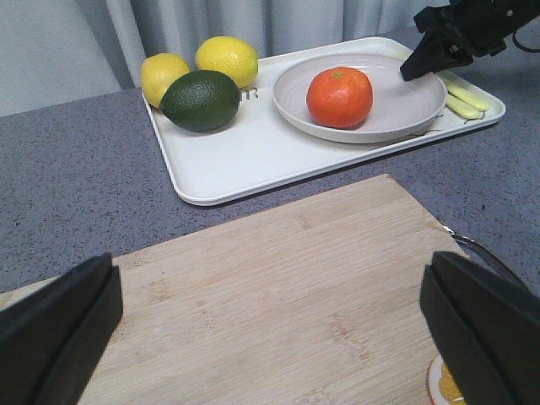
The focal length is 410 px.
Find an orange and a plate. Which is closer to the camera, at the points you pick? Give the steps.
Orange: pixel (340, 92), depth ≈ 43.3 cm
Plate: pixel (406, 107), depth ≈ 49.3 cm
Depths: 43.3 < 49.3
Closer to the camera: orange
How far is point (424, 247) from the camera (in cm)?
31.2
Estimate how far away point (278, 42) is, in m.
0.639
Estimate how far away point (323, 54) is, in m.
0.616
